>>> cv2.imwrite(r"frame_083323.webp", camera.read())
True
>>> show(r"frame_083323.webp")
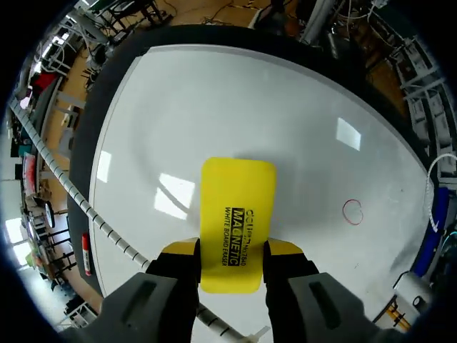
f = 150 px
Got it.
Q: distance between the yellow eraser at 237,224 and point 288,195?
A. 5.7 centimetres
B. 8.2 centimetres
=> B.
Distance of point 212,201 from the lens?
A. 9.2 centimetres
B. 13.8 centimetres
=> A.
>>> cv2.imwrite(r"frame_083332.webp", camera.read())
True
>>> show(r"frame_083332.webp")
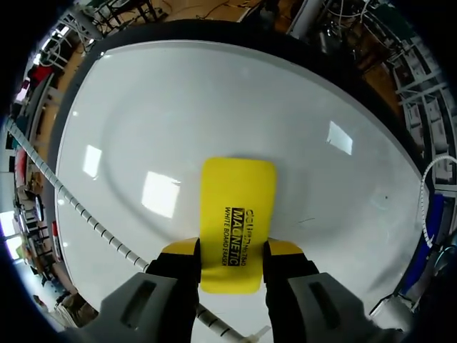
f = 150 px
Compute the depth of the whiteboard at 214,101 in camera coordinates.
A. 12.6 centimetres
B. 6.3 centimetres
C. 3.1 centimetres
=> A.
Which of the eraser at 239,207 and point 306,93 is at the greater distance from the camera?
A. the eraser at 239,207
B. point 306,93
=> B.
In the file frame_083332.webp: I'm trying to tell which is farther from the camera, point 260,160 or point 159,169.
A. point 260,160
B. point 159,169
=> B.
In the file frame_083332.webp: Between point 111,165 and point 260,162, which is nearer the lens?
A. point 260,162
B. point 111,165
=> A.
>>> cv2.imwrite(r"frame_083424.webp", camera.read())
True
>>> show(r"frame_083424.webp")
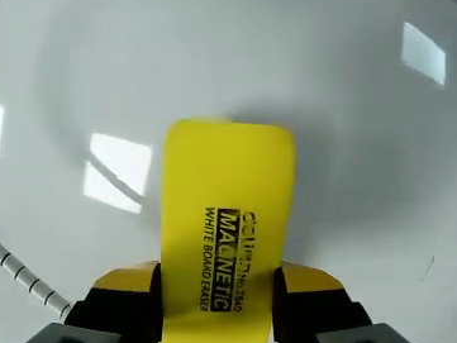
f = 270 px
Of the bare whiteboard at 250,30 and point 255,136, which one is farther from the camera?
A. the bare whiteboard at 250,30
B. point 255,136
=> A.
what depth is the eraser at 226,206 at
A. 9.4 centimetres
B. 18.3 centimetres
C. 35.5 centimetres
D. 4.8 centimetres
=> A.
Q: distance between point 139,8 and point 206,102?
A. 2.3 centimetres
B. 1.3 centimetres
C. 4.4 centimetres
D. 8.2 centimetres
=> D.
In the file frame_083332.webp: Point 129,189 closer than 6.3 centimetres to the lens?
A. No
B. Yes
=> A.
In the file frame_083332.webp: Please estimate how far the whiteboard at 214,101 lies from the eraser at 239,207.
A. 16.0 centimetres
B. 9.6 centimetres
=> B.
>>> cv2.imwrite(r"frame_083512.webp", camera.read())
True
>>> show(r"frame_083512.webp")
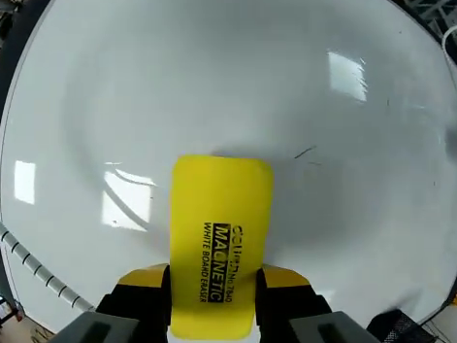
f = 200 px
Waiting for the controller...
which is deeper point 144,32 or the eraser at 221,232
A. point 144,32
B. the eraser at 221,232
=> A.
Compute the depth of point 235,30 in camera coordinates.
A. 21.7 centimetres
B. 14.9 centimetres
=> B.
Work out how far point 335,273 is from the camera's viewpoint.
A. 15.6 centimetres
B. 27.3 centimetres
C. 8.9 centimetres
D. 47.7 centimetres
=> A.
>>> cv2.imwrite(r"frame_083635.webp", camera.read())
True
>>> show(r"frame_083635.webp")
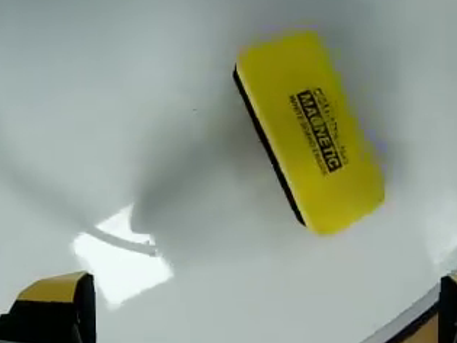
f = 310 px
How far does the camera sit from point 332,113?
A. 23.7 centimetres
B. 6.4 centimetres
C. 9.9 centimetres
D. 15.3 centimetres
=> D.
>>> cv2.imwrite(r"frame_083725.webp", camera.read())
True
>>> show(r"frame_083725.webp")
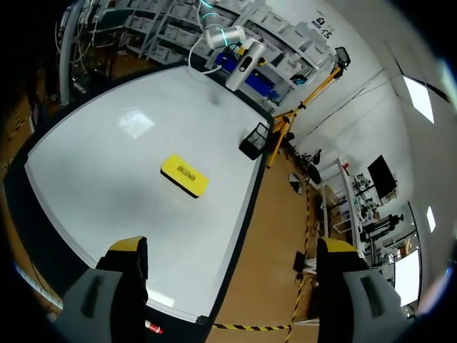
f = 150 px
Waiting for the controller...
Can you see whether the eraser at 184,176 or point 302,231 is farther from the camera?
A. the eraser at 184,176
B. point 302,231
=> B.
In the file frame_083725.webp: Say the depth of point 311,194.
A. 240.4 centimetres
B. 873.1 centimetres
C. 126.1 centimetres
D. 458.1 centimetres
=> A.
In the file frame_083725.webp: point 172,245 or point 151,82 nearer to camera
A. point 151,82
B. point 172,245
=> B.
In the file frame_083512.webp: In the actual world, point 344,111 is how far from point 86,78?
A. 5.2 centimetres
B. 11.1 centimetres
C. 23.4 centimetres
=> C.
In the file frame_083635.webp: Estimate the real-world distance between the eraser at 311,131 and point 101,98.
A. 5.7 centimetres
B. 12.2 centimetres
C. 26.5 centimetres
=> B.
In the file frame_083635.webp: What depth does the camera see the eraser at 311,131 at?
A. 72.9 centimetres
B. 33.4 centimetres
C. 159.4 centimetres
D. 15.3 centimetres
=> D.
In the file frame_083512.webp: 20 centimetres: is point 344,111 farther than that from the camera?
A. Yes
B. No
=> B.
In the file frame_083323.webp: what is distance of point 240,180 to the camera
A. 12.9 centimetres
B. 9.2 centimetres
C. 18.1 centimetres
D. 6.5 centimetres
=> B.
